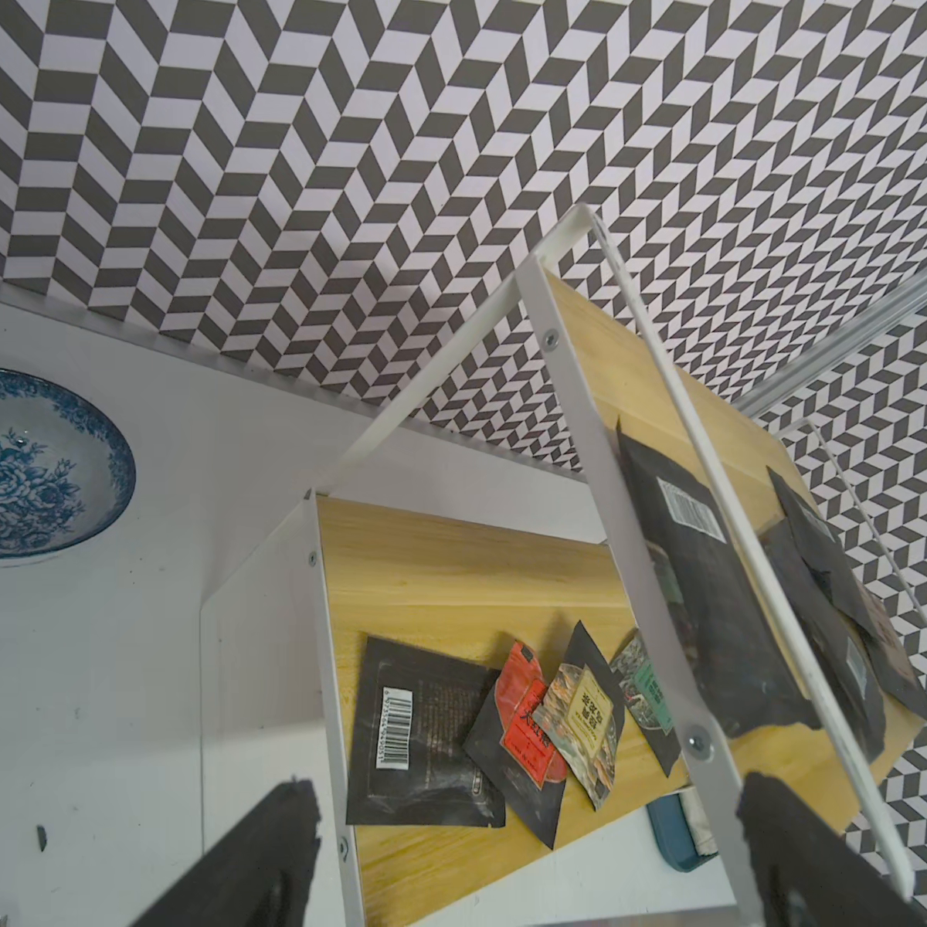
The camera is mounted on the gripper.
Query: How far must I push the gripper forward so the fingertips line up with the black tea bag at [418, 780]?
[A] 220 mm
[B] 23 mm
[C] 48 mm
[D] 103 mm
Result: D
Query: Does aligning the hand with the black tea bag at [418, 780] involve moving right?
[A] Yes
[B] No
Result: B
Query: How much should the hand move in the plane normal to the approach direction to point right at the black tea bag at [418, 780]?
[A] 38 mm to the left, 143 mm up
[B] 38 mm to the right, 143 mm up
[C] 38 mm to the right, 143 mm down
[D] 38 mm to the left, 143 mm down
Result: D
